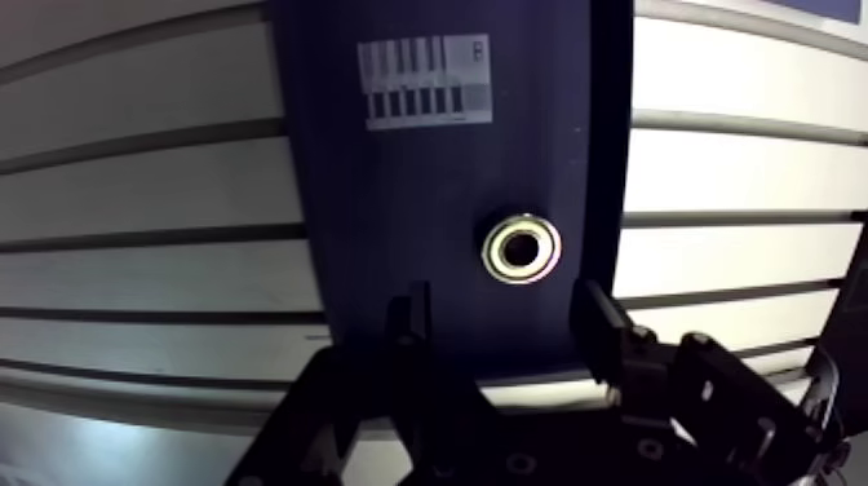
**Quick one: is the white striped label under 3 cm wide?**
No.

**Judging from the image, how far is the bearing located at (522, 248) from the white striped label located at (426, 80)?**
Around 8.4 cm.

